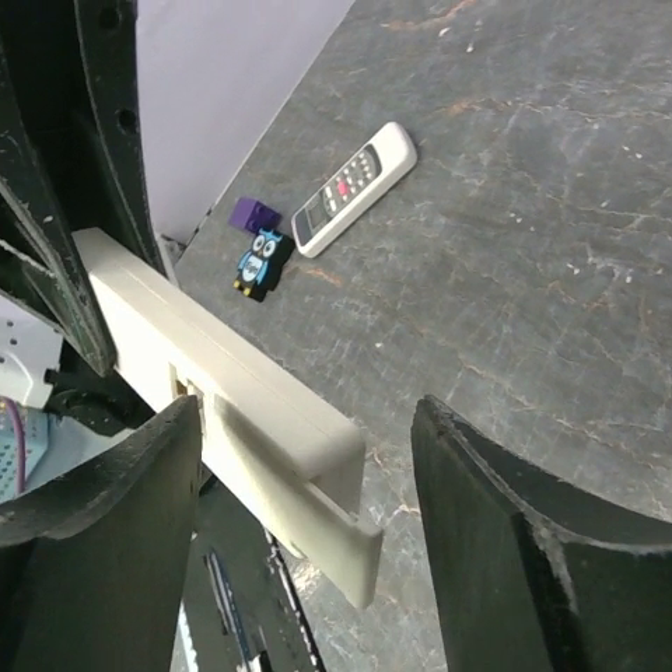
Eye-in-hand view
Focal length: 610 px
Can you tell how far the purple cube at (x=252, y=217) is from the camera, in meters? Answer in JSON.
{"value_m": 0.605}

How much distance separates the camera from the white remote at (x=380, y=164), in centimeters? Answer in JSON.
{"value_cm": 49.9}

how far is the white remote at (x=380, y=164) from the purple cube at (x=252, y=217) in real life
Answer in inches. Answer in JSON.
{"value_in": 6.2}

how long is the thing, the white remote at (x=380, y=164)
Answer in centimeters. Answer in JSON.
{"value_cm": 13.2}

